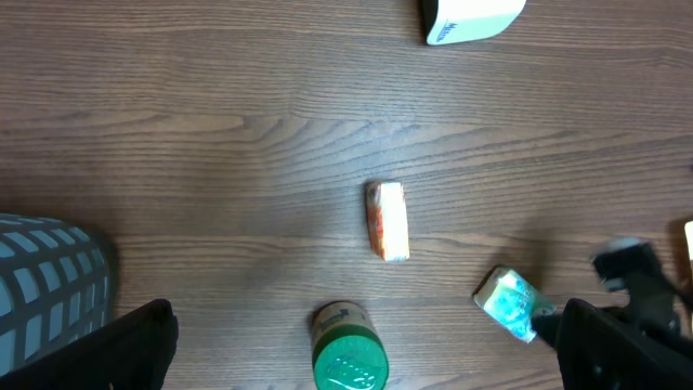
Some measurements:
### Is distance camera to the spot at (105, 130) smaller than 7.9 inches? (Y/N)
N.

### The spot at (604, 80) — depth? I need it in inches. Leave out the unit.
16.0

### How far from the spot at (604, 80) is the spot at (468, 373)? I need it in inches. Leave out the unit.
14.8

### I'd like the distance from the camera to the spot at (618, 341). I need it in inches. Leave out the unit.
2.8

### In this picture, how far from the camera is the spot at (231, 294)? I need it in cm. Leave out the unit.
36.6

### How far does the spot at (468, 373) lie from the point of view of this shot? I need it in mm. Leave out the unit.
404

